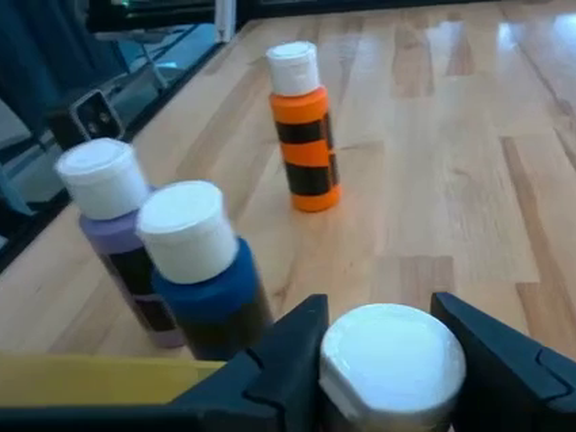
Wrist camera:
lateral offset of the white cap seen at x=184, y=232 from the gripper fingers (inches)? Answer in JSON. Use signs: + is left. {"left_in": 2.2}
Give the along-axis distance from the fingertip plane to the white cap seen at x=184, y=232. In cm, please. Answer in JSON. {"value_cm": 2.2}
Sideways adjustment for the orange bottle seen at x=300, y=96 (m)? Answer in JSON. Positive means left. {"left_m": 0.037}
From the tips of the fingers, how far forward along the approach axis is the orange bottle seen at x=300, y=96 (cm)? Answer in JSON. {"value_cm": 16.1}
